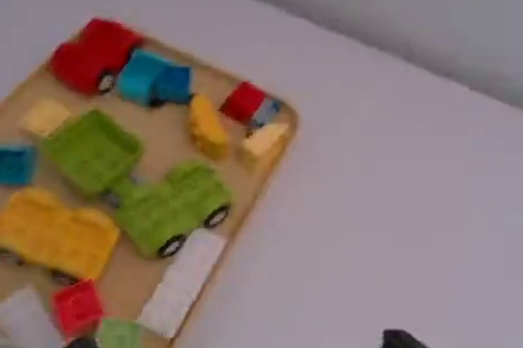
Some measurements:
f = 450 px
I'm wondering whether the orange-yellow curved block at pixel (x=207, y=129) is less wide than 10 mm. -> Nope
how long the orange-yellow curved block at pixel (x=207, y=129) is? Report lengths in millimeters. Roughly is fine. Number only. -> 66
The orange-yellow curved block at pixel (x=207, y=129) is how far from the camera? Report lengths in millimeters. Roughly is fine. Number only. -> 417
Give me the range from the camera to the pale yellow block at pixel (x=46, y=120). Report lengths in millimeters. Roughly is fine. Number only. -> 416
